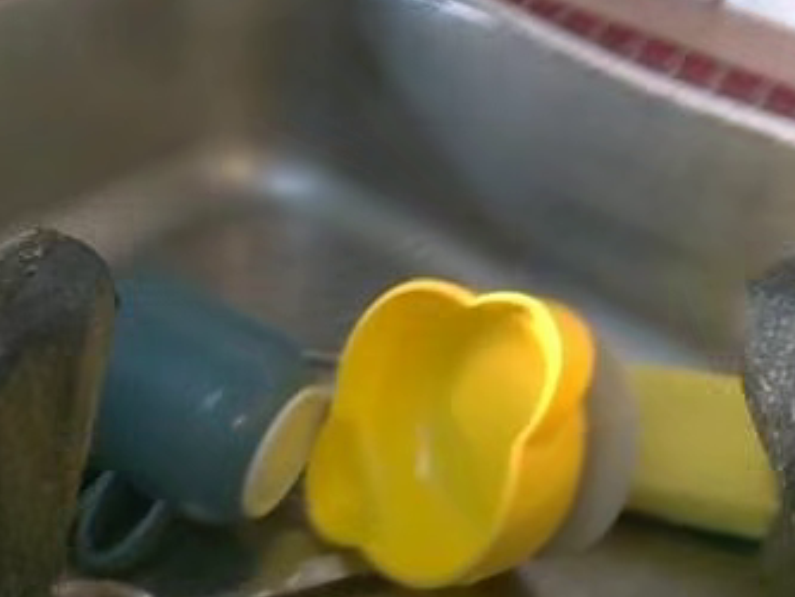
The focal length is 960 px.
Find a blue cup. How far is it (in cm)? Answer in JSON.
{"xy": [211, 409], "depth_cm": 34.4}
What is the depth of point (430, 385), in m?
0.378
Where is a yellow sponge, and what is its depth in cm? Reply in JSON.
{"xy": [705, 478], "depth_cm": 37.3}
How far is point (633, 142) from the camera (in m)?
0.409
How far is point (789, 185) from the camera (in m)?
0.368
